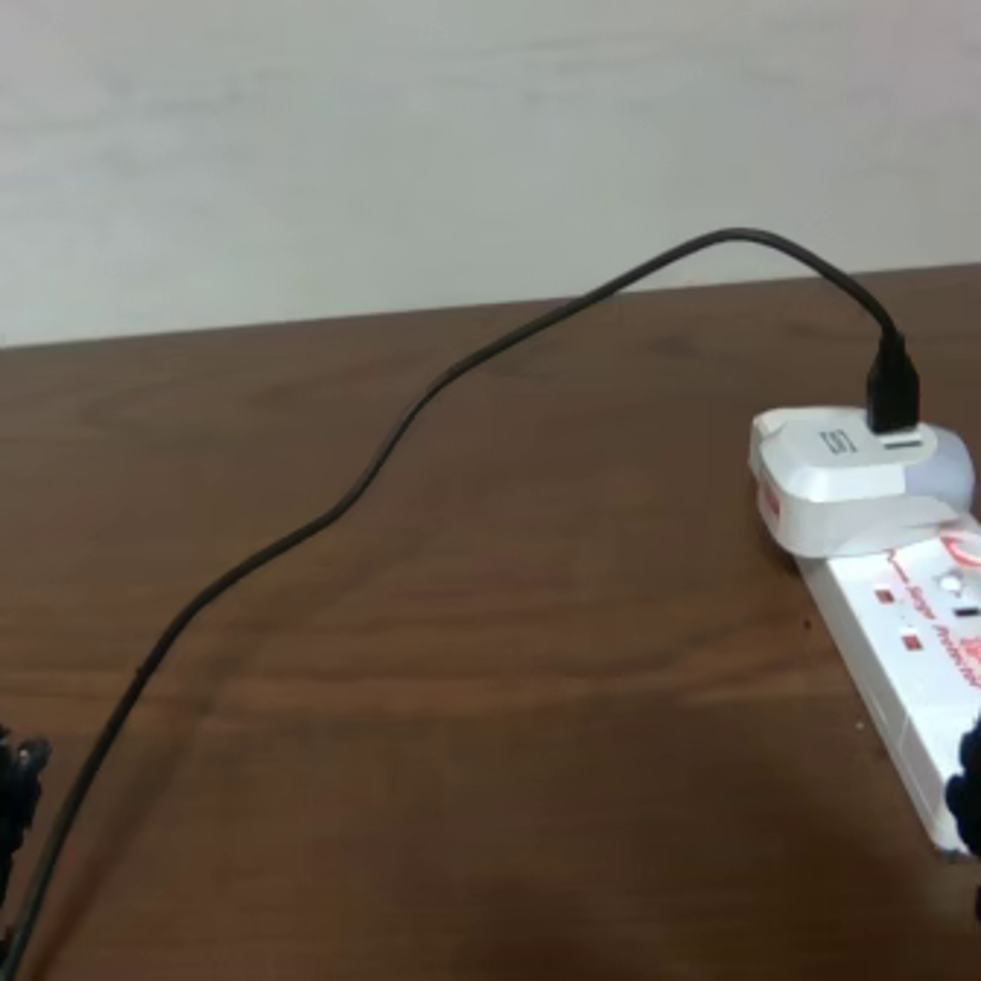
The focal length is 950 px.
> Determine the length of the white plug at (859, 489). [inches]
2.8
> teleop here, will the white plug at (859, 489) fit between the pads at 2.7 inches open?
Yes
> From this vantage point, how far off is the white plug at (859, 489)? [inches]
12.5
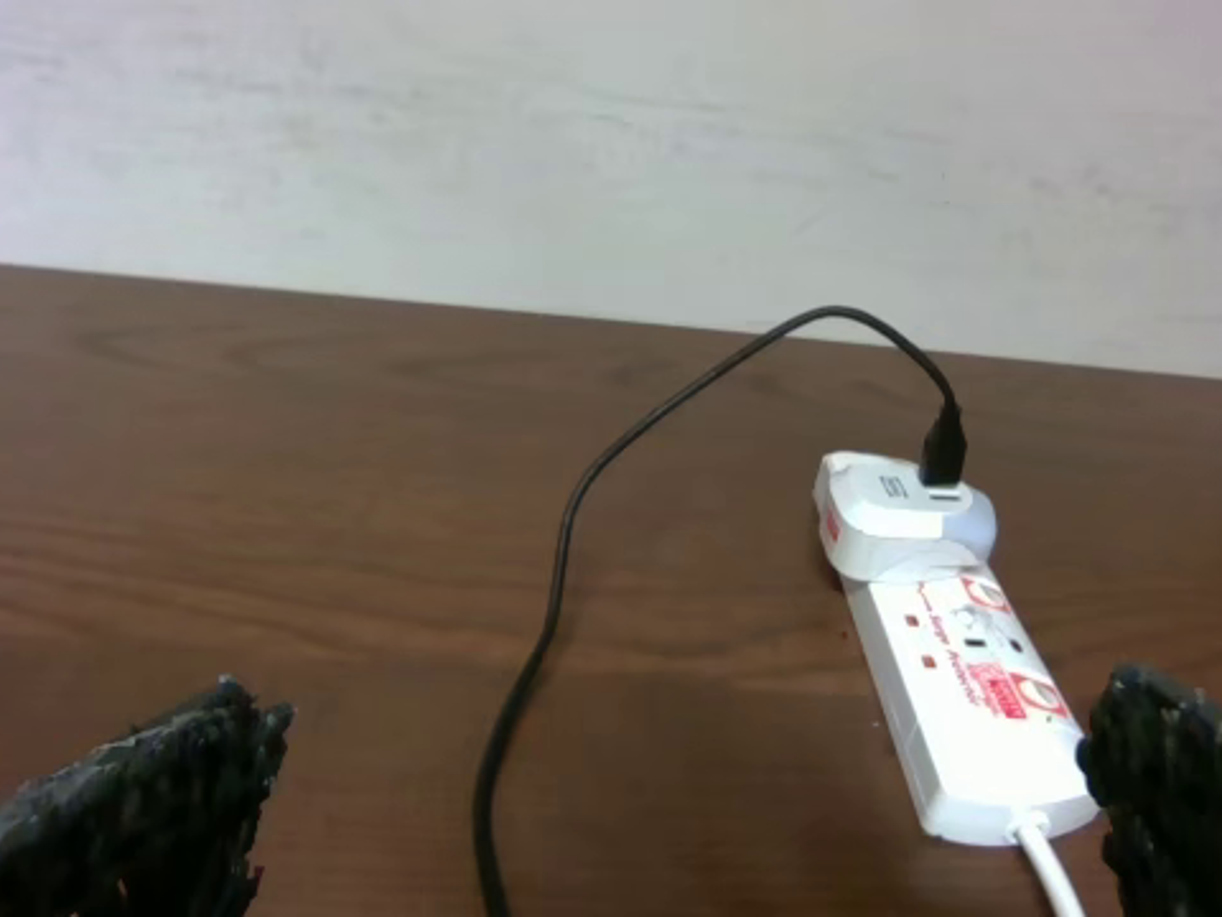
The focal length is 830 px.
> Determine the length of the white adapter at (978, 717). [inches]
6.1
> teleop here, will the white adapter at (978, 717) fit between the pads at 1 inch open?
No
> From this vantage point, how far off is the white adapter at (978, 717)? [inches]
11.4
